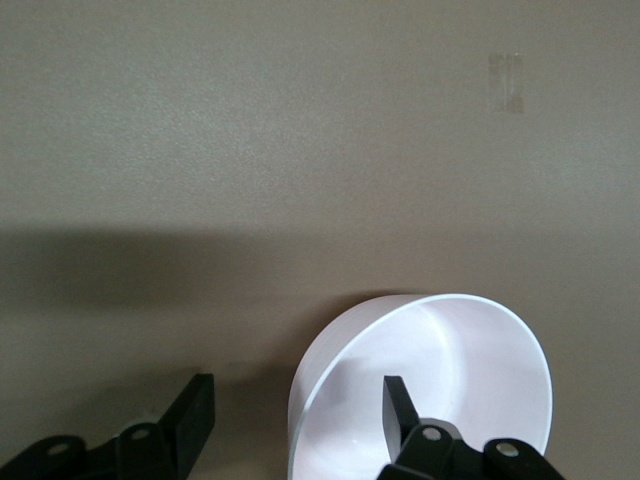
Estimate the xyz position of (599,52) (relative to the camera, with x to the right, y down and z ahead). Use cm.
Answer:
(15.4, -10.7, 21.5)

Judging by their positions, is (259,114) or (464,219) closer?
(259,114)

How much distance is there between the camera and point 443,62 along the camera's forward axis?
0.183 m

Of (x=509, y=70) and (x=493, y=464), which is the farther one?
(x=509, y=70)

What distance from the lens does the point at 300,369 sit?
0.166 meters

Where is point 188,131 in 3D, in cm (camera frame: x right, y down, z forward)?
(-5.2, -4.4, 15.0)

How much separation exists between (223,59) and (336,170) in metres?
0.064

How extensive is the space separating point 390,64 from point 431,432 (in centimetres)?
15.0

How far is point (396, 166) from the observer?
18.1 centimetres

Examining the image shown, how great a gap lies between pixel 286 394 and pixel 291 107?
0.417 ft

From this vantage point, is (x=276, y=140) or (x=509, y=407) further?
(x=509, y=407)

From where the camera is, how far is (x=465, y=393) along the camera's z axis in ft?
0.665

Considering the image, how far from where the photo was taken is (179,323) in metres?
0.158

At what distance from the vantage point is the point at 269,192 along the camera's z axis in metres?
0.163

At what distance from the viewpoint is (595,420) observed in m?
0.250

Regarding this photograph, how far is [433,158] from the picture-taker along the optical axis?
0.187 m

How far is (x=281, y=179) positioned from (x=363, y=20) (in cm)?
7.9

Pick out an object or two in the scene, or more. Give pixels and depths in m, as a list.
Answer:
- pink bowl (470, 370): 0.198 m
